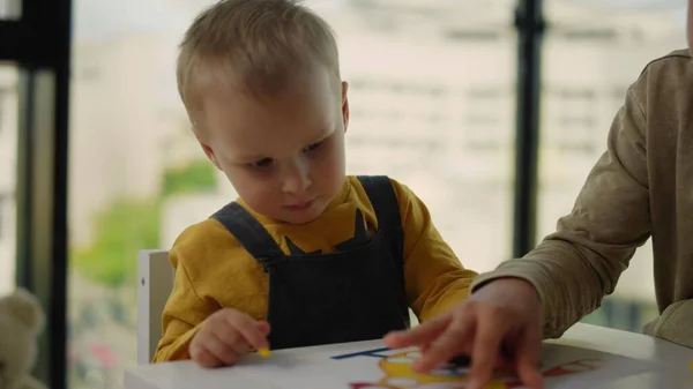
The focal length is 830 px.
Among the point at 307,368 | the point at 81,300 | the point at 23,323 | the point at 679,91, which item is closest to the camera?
the point at 307,368

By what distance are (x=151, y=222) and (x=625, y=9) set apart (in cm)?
157

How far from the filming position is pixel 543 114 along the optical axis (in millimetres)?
2666

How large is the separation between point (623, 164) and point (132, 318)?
150cm

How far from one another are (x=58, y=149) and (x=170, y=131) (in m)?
0.29

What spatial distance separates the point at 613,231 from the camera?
798mm

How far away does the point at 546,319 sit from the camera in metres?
0.64

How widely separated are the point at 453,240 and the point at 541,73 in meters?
0.61

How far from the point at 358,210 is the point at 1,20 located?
1252mm

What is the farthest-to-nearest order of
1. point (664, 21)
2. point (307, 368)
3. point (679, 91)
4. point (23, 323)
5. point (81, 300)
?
point (664, 21)
point (81, 300)
point (23, 323)
point (679, 91)
point (307, 368)

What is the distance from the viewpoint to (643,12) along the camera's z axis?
2527 mm

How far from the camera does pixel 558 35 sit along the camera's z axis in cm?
262

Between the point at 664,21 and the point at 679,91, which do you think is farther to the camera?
the point at 664,21

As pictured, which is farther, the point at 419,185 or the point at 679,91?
the point at 419,185

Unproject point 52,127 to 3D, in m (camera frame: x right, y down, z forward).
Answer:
(-0.69, -0.16, 1.94)

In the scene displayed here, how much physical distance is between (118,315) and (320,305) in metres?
1.33

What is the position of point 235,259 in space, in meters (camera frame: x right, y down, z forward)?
(-0.11, 0.07, 0.84)

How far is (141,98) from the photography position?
6.83 ft

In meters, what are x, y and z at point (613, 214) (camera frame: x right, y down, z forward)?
(0.26, 0.02, 0.81)

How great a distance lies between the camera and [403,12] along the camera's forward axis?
98.6 inches

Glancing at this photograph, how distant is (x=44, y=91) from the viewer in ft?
6.39

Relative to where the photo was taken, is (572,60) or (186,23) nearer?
(186,23)

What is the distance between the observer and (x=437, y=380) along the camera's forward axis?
53 cm
